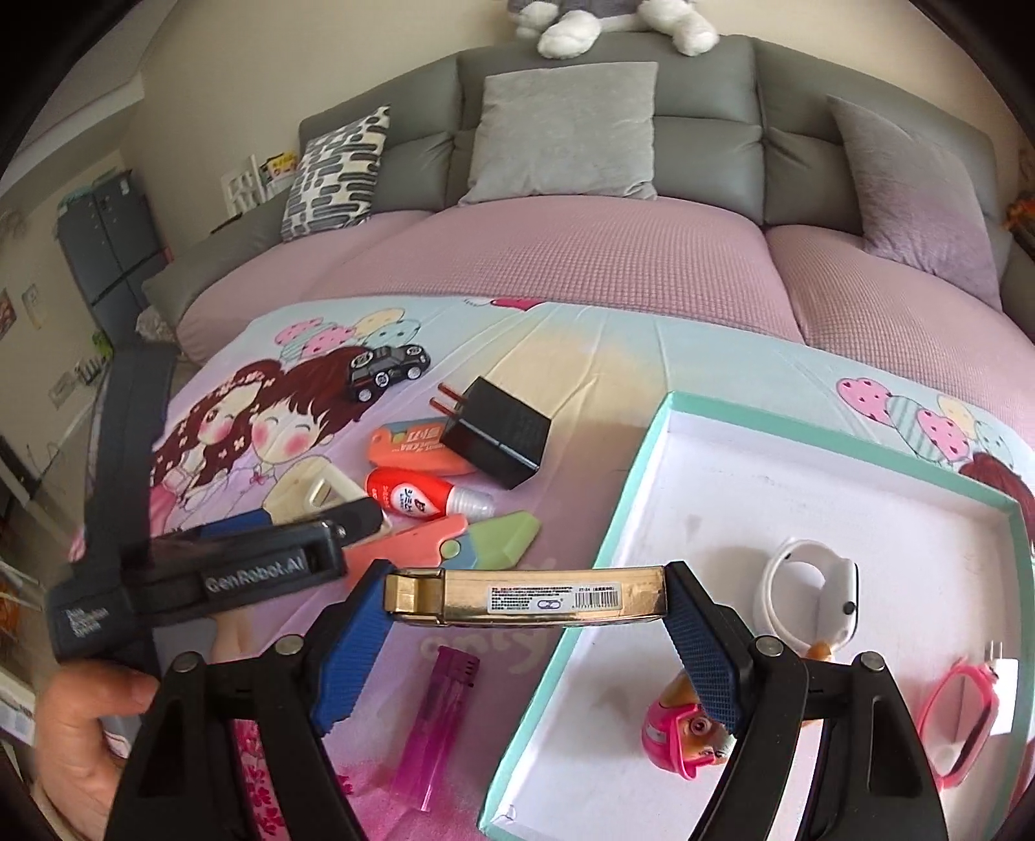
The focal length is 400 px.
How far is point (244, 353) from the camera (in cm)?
41.1
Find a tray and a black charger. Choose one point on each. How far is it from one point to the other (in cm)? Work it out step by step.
Tray: pixel (724, 480), depth ≈ 20.1 cm
Black charger: pixel (490, 427), depth ≈ 20.7 cm
Difference across the image ≈ 13.1 cm
Depth difference = 20.7 - 20.1 = 0.6 cm
Total distance = √(difference across the image² + depth difference²) = √(13.1² + 0.6²) = 13.1 cm
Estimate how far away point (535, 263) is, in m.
0.45
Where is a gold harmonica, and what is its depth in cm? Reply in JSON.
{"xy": [631, 594], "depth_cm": 10.6}
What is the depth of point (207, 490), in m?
0.27
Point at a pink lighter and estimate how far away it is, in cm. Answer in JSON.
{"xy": [425, 754], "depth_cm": 13.2}
